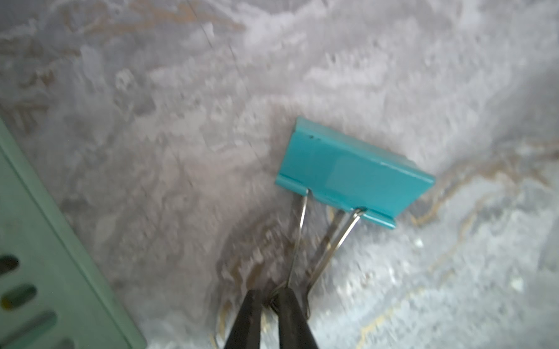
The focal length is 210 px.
Query: Can you tell how far the teal clip near 352,173 is from the camera?
1. 8.1 centimetres
2. 5.3 centimetres
3. 3.5 centimetres
4. 12.3 centimetres
Result: 1. 8.1 centimetres
Query: Depth reading at pixel 500,184?
1. 9.3 centimetres
2. 2.7 centimetres
3. 17.1 centimetres
4. 5.0 centimetres
Result: 1. 9.3 centimetres
Query: how far is it pixel 435,91 to the teal clip near 352,173
1. 0.5 centimetres
2. 2.3 centimetres
3. 1.1 centimetres
4. 4.8 centimetres
Result: 4. 4.8 centimetres
Query: I'd like to know the distance between pixel 250,44 and pixel 405,278.
1. 16.7 centimetres
2. 11.5 centimetres
3. 24.1 centimetres
Result: 2. 11.5 centimetres
Query: i need the depth for pixel 435,91
1. 3.7 centimetres
2. 8.9 centimetres
3. 5.8 centimetres
4. 2.4 centimetres
Result: 2. 8.9 centimetres
Query: Give the depth of pixel 262,54 relative to the camera.
1. 8.6 centimetres
2. 41.0 centimetres
3. 18.8 centimetres
Result: 1. 8.6 centimetres
Query: Guess how far pixel 367,203 is from the lens.
1. 5.1 centimetres
2. 8.7 centimetres
Result: 2. 8.7 centimetres
